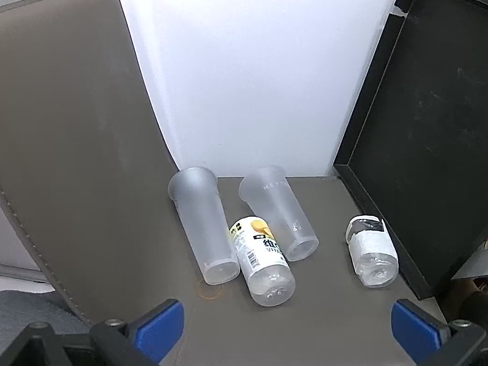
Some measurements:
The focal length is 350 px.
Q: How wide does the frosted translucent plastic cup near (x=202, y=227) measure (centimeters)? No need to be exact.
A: I'd estimate 7 cm.
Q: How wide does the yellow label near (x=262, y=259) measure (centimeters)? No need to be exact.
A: I'd estimate 6 cm.
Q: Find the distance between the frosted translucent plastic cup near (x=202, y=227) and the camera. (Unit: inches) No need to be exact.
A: It's about 19 in away.
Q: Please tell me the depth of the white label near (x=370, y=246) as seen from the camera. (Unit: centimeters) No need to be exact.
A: Depth: 49 cm.
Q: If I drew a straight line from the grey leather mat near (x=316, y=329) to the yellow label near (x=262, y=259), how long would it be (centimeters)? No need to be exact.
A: I get 12 cm.
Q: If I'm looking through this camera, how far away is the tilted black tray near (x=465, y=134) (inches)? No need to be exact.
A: Roughly 17 in from the viewpoint.
